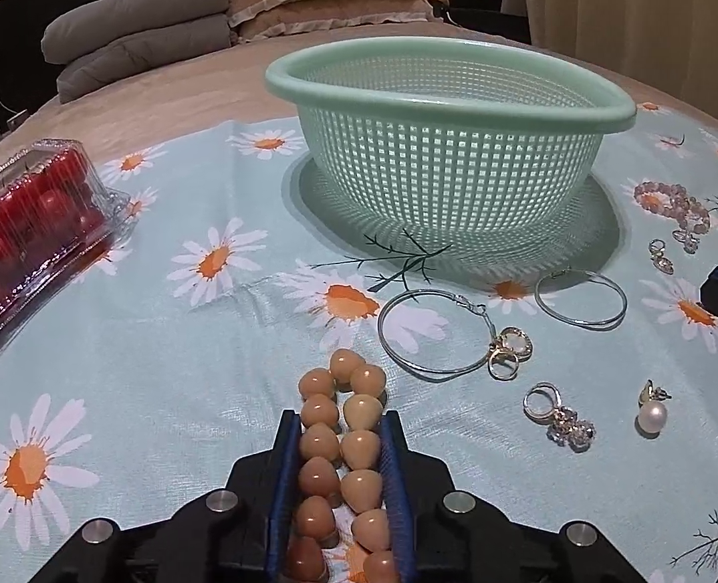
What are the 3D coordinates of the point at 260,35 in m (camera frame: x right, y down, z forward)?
(-0.310, -0.853, 1.146)

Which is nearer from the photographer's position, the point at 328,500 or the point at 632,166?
the point at 328,500

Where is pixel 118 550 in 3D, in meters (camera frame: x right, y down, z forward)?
(-0.046, 0.049, 0.057)

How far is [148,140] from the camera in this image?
37.0 centimetres

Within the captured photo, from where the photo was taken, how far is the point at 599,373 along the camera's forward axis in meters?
0.14

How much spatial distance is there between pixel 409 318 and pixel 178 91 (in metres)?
0.60

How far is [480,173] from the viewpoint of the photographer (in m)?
0.16

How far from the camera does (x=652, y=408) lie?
0.381ft

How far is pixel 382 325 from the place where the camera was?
0.16 metres

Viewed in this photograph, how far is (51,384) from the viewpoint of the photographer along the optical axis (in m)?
0.14

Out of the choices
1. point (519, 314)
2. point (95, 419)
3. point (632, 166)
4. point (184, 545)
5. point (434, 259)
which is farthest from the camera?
point (632, 166)

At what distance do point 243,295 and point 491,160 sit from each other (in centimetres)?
11.8

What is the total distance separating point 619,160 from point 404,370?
284 mm

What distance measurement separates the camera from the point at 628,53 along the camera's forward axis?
1040 millimetres

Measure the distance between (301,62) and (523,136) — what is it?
0.16m

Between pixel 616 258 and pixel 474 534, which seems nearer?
pixel 474 534

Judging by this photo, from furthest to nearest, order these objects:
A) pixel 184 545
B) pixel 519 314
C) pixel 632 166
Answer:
pixel 632 166 → pixel 519 314 → pixel 184 545

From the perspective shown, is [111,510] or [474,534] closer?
[474,534]

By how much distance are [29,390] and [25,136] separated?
910mm

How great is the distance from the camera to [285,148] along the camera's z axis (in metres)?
0.29

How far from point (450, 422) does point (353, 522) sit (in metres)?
0.04

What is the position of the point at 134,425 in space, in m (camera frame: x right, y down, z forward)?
(-0.079, 0.046, 0.124)

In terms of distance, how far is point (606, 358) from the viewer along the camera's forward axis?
0.458 ft
